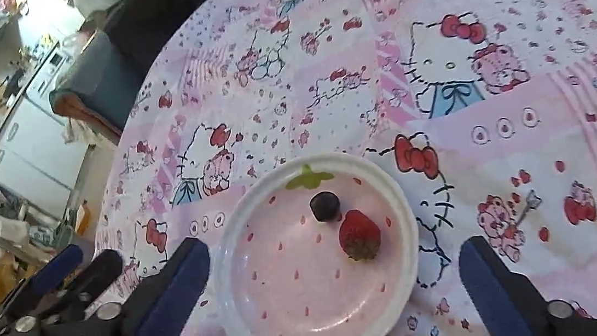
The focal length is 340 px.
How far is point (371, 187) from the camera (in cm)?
29.0
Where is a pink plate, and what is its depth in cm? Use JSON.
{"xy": [303, 309], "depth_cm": 27.2}
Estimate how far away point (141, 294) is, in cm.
7.6
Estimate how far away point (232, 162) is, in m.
0.386
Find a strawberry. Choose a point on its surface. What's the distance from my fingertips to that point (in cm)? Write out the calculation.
Where the fingertips would meet: pixel (336, 241), depth ≈ 12.9 cm
Strawberry: pixel (358, 232), depth ≈ 25.7 cm
Ahead = object depth - fingertip depth = 25.7 - 12.9 = 12.8 cm
Right of the fingertips ≈ 1.8 cm
Down from the fingertips ≈ 2.9 cm
Straight-line distance = √(ahead² + right² + down²) = √(12.8² + 1.8² + 2.9²) = 13.2 cm
